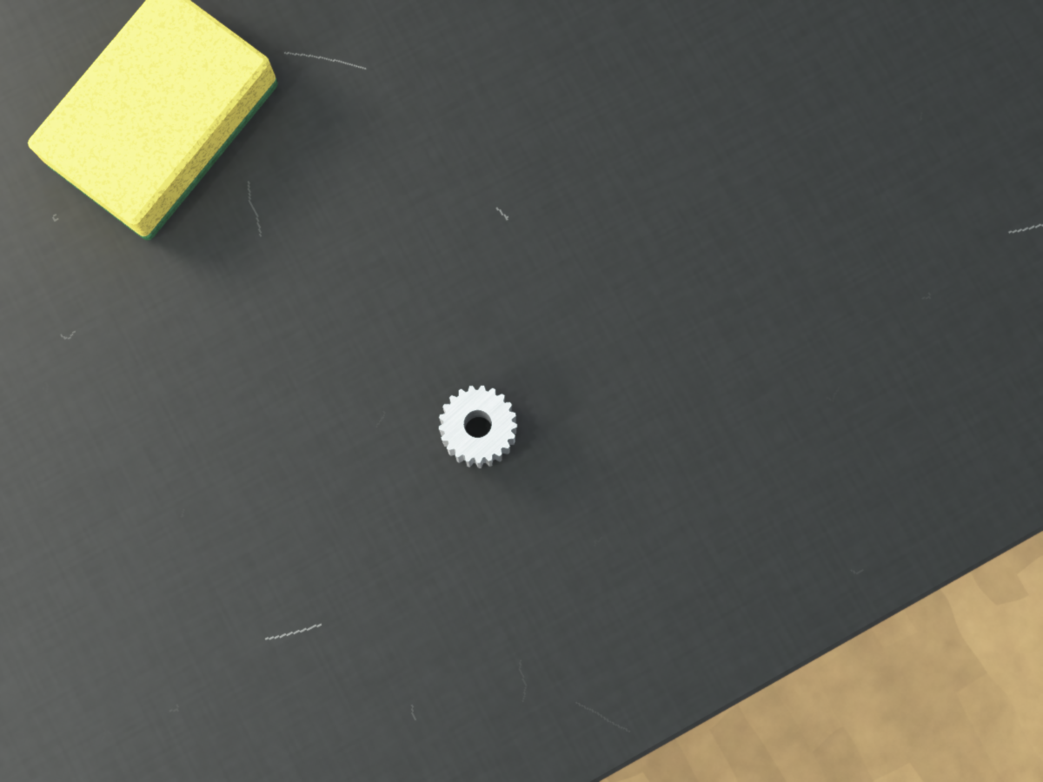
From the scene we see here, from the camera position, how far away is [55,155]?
65.5 cm

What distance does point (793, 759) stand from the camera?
156.5cm

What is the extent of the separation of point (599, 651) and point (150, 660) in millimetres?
180

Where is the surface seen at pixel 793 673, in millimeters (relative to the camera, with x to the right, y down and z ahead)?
(264, 274, 1578)

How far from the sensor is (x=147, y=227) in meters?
0.665

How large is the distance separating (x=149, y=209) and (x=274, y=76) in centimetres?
7.9

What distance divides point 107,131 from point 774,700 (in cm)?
108.4

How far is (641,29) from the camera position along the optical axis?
0.695 m

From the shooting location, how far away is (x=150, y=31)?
2.178 feet

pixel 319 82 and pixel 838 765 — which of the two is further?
pixel 838 765

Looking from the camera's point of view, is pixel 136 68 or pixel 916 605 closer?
pixel 136 68

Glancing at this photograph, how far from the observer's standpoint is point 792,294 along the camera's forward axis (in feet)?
2.220

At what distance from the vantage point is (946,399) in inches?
26.38

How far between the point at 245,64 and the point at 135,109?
0.157ft

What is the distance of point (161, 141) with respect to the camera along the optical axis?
0.657 meters

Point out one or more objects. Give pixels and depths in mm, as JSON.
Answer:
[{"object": "gear", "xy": [470, 410], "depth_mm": 648}]

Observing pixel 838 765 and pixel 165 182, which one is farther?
pixel 838 765

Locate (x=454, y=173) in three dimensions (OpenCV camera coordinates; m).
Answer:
(-0.028, -0.092, 0.684)
